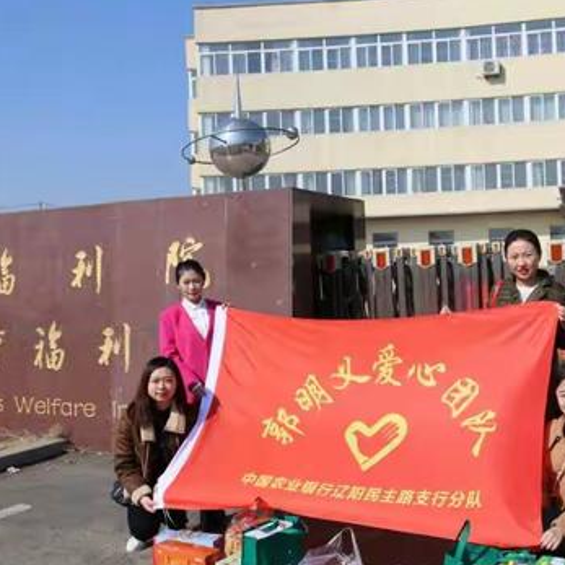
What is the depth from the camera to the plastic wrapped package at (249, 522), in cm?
390.6
